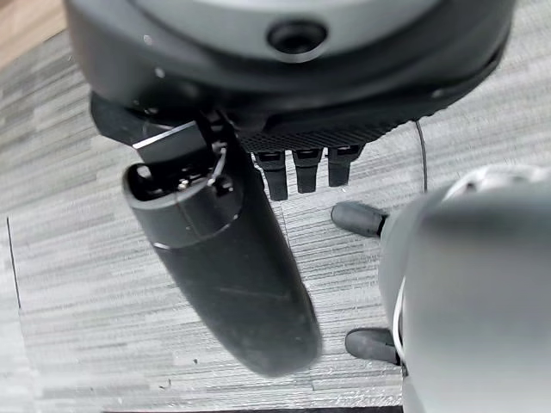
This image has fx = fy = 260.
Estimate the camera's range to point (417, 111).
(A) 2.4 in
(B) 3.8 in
A
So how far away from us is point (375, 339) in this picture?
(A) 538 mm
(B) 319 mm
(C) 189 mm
A
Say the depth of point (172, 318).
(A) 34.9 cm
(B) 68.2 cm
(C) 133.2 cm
B
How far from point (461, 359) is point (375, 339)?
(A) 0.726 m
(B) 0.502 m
B
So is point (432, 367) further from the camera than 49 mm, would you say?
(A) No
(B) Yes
B
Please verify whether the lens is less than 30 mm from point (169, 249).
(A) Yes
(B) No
B
